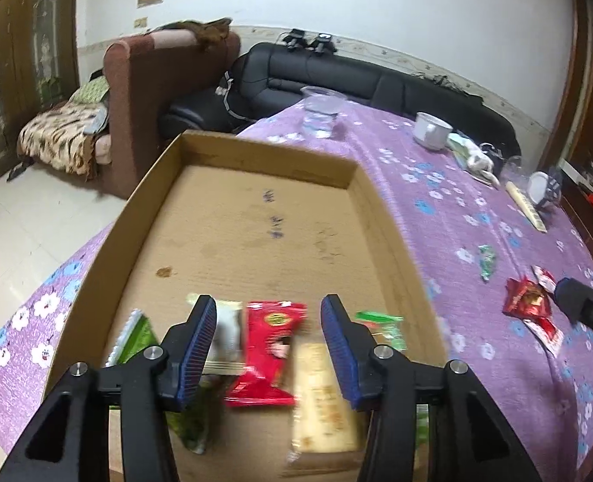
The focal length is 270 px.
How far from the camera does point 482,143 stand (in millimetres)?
1233

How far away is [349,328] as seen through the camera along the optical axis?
0.09 metres

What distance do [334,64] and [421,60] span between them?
23.50 inches

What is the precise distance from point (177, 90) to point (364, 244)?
4.390 feet

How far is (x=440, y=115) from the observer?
1.25m

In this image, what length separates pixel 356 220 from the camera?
10.53 inches

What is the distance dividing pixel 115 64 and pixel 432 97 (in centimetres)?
164.5

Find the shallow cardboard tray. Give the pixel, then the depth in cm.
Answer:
(268, 156), 27.9 cm

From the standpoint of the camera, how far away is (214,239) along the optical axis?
0.20 metres

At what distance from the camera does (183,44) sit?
966 millimetres

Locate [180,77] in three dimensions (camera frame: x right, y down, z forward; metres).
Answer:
(-0.576, -0.837, 1.082)

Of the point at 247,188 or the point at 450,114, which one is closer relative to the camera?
the point at 247,188

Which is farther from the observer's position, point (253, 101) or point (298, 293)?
point (253, 101)

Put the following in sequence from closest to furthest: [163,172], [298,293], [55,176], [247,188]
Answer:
[298,293] → [163,172] → [247,188] → [55,176]

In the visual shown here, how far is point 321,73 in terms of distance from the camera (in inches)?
51.06

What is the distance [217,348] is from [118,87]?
126.6 centimetres

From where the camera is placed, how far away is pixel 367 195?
265mm

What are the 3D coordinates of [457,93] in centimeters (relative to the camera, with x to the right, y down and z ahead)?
(103.3, -88.9, 124.1)
